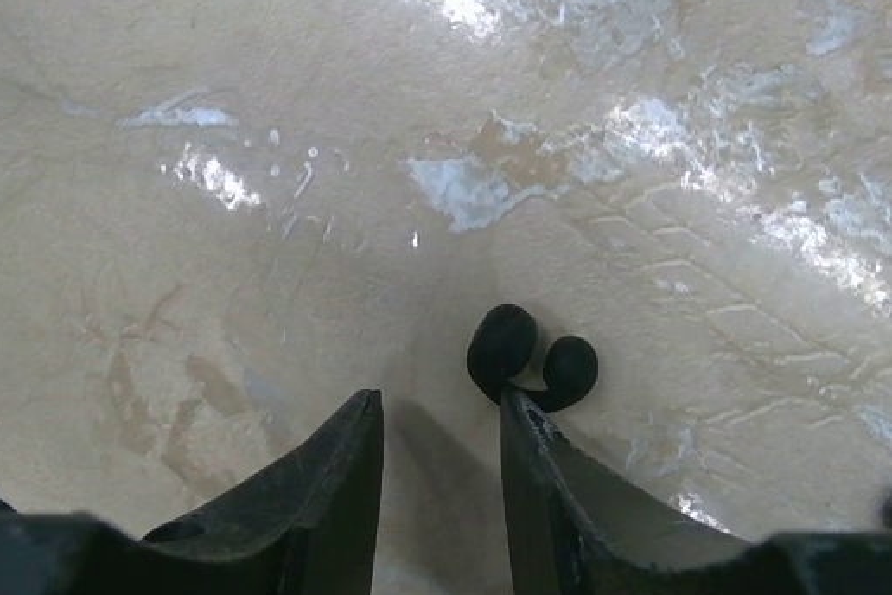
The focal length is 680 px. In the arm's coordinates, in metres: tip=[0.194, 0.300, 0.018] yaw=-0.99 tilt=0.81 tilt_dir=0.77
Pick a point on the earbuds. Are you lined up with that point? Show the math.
Earbuds: at (521, 360)
Spot straight below the gripper: (446, 398)
Error right in the image ≈ 0.018 m
Error up in the image ≈ 0.010 m
Image right, in the arm's axes = (cos(yaw), sin(yaw)) = (cos(-0.99), sin(-0.99)) = (0.549, -0.836)
Image up, in the arm's axes = (-sin(yaw), cos(yaw)) = (0.836, 0.549)
Move = error right · image right + error up · image up = 0.018 · (0.549, -0.836) + 0.010 · (0.836, 0.549) = (0.018, -0.010) m
Target = tip + move = (0.194, 0.300) + (0.018, -0.010) = (0.212, 0.290) m
Distance to move = √(0.018² + (-0.010)²) = 0.021 m
Lined up (within 0.02 m)? 0.021 ≥ 0.02, so no
